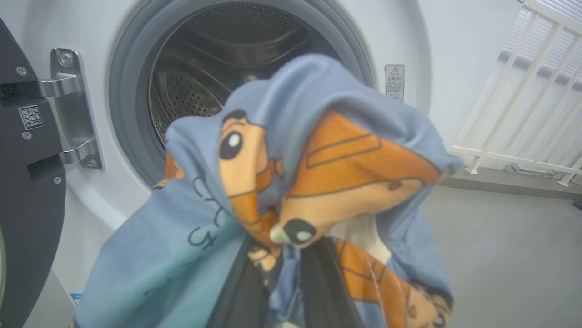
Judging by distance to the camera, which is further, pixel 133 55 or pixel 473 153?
pixel 473 153

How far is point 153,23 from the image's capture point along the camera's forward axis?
20.1 centimetres

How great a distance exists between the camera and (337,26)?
9.11 inches

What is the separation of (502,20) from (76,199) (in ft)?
1.800

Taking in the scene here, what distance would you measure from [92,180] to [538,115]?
195.2 cm

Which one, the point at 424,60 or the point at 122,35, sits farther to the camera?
the point at 424,60

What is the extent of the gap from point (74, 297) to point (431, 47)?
0.652m

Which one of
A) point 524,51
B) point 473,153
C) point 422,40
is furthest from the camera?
point 473,153

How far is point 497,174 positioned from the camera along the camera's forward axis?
1353 mm

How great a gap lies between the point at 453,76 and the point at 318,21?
0.179 meters

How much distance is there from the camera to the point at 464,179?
1.224 meters

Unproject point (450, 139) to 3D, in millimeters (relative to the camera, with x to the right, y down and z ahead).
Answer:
(226, -30, 313)

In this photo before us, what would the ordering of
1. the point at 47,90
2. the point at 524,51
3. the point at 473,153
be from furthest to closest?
the point at 473,153 → the point at 524,51 → the point at 47,90

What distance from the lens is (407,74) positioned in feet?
0.893

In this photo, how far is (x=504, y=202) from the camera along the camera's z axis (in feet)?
3.902

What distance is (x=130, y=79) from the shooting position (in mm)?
221

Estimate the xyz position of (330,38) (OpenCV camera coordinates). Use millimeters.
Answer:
(42, -130, 236)

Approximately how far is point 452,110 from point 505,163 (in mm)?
1616

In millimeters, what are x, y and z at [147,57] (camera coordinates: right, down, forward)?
(-143, -103, 218)

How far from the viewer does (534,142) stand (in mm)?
1324

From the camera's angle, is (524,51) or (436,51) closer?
(436,51)

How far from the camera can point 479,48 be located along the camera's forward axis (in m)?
0.252

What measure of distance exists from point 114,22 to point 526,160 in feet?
6.834
